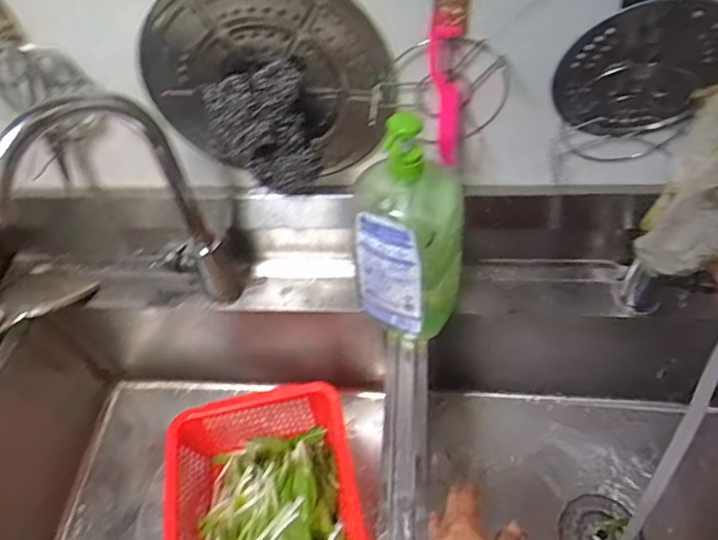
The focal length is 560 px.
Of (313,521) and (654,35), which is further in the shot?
(313,521)

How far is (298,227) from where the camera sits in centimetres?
74.9

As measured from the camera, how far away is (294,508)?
74.2 cm

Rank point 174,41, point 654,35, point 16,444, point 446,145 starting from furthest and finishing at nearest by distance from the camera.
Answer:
point 16,444 > point 446,145 > point 174,41 > point 654,35

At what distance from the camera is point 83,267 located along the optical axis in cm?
84.8

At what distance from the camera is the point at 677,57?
19.62 inches

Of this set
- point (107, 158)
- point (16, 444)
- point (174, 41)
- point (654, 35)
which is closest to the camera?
point (654, 35)

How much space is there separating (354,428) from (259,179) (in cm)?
44.0

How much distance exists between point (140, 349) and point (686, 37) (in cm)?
82.1

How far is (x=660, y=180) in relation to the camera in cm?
65.0

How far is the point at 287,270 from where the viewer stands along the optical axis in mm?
811

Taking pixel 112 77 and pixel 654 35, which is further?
pixel 112 77

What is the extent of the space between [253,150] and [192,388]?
1.664ft

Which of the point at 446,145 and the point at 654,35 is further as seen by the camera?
the point at 446,145

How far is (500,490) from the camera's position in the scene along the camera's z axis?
2.765 ft

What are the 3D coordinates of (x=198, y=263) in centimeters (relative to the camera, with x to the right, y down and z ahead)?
(-20.6, -0.8, 71.8)

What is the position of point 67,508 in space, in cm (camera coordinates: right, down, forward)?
(-45.8, 37.5, 87.7)

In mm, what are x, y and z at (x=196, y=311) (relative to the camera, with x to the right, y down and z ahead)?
(-230, 59, 789)

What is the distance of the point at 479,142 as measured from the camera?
2.072 feet

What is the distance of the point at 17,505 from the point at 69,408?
15.2cm

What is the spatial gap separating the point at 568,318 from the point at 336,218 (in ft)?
1.065

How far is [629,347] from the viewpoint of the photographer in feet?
2.486

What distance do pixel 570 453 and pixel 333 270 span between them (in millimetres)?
448
